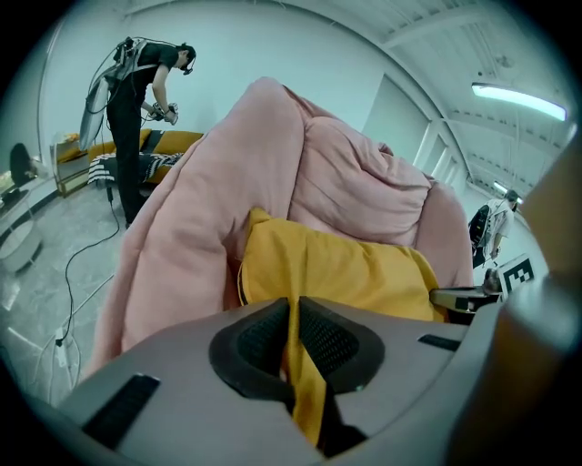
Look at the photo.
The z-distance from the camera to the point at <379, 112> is 164.4 centimetres.
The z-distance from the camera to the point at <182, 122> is 126.6 centimetres.
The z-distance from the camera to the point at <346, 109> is 154.7 centimetres.
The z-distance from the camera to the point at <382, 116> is 169.3 centimetres.
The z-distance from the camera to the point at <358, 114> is 159.4 centimetres.
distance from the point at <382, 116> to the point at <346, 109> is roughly 75.9 centimetres
